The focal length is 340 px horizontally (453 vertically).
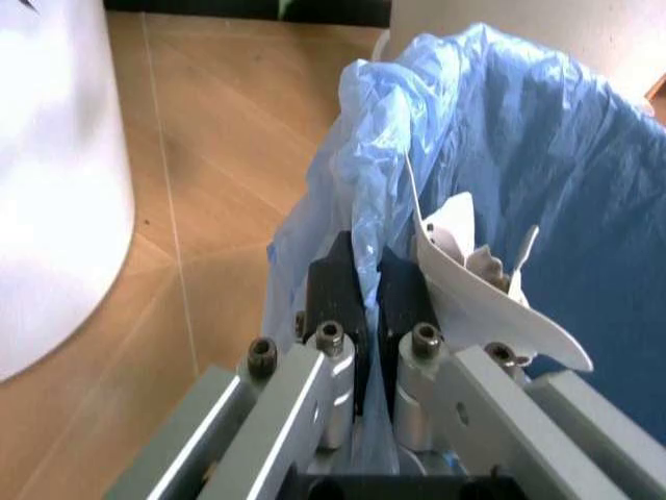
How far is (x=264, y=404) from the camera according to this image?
0.233 ft

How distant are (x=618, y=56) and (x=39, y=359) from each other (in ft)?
2.301

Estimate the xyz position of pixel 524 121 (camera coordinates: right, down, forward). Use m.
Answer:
(0.103, -0.052, 0.176)

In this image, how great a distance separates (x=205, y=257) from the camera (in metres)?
0.486

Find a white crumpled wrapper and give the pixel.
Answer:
[468,279]

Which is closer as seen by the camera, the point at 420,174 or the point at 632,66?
the point at 420,174

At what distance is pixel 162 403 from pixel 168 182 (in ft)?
0.833

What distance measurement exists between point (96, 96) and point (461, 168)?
32.3cm

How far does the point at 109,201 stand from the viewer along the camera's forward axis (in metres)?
0.372

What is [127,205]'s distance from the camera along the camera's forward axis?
43.1cm

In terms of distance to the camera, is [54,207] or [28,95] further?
[54,207]

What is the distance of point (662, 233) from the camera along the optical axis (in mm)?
182

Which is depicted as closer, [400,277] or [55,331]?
[400,277]

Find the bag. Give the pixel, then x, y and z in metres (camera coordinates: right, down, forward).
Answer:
(541, 156), at (0.118, -0.040, 0.187)

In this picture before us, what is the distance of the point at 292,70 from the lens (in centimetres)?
72.9

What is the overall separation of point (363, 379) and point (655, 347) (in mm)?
206

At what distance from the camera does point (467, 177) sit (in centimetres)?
19.1

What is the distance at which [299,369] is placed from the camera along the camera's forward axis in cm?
7.7

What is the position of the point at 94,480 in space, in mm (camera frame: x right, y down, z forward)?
(-241, 175, 343)
